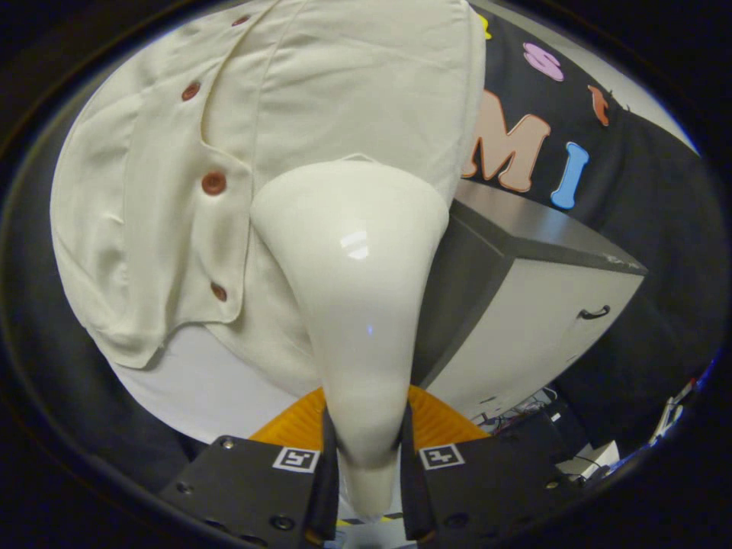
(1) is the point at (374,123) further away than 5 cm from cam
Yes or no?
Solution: yes
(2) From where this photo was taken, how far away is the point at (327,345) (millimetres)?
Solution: 100 mm
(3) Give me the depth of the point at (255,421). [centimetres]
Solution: 17.7 cm
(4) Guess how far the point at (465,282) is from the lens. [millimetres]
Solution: 163 mm
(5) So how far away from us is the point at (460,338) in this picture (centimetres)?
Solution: 17.6 cm
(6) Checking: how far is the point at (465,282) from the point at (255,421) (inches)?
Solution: 9.3 in
